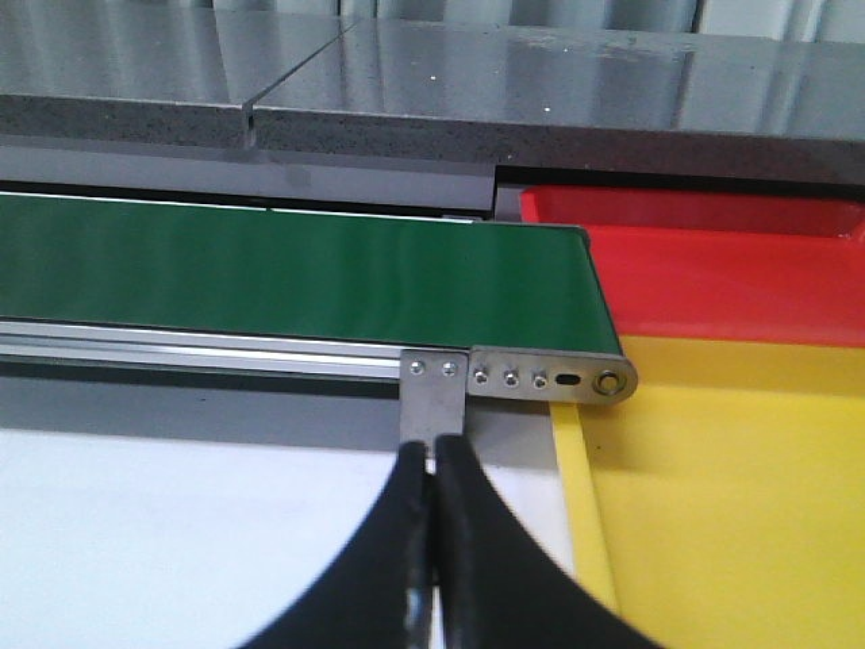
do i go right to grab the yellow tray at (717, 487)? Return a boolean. true
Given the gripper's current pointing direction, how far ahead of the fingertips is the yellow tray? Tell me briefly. 0.189 meters.
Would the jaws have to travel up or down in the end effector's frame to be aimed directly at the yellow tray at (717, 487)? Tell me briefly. It's down in the gripper's frame.
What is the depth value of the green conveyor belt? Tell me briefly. Somewhere near 0.384 meters.
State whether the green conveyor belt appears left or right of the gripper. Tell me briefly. left
